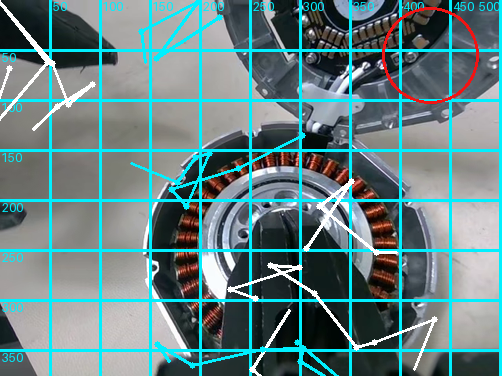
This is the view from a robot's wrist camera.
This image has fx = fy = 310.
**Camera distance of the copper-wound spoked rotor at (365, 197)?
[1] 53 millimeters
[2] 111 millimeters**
2

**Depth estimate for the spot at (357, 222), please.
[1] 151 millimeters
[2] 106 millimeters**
2

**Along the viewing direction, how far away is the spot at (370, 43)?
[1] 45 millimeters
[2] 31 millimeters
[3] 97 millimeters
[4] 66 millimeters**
3

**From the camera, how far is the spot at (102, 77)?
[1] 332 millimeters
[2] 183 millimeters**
2

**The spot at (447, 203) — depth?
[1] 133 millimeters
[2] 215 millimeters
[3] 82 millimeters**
1

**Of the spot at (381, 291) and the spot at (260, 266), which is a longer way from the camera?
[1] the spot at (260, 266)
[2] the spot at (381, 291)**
2

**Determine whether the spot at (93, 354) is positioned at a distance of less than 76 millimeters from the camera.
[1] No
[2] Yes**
1

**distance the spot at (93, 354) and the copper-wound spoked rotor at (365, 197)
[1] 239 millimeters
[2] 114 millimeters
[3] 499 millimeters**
2

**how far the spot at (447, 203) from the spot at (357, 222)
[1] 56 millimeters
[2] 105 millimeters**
1

